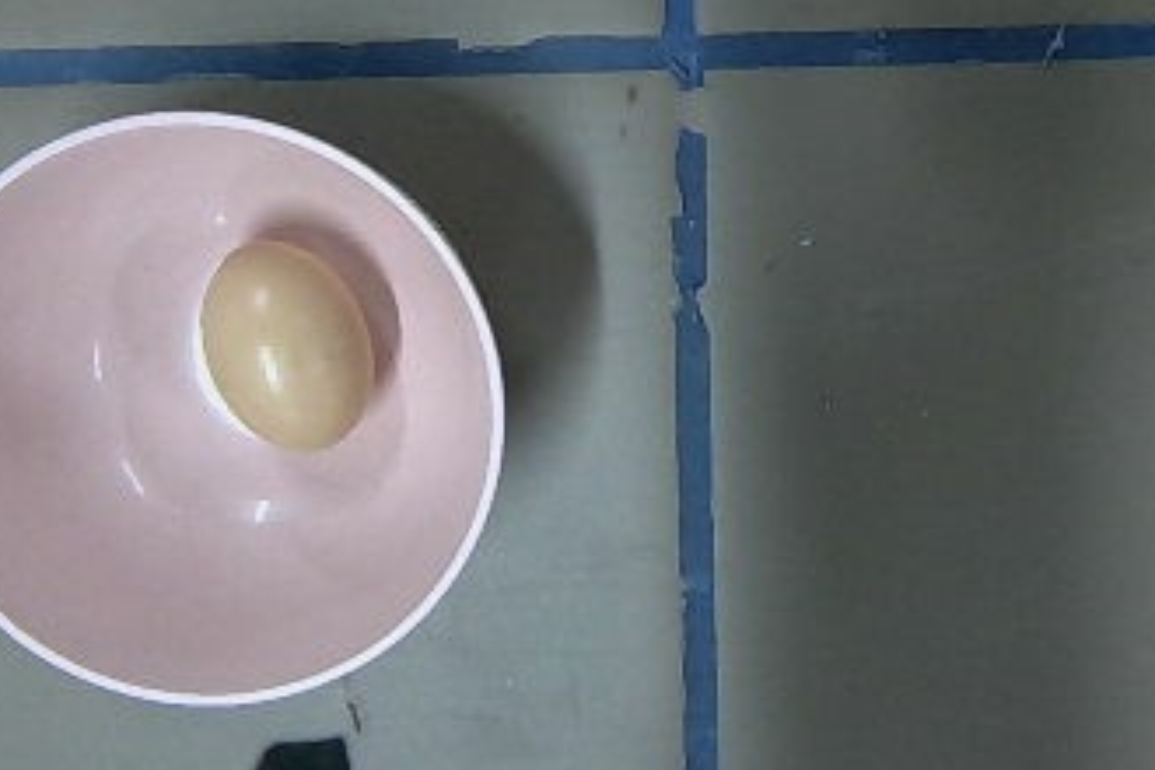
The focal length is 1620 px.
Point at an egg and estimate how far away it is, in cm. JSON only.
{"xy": [278, 316], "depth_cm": 42.6}
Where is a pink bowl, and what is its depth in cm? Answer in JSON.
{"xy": [187, 561], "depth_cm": 44.8}
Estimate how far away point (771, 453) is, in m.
0.47
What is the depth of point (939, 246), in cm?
45.9
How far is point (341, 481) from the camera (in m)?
0.46
